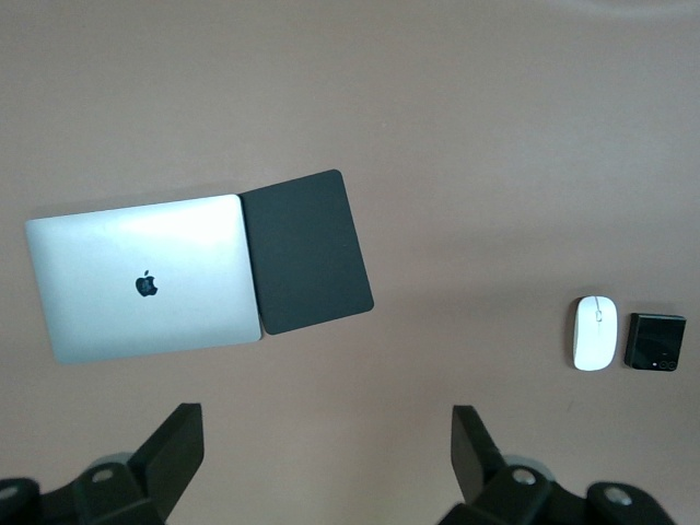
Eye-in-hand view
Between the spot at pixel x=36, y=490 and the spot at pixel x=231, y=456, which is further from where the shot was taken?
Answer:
the spot at pixel x=231, y=456
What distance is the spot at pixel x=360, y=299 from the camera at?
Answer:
614 millimetres
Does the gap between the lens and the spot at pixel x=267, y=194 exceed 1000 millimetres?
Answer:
nope
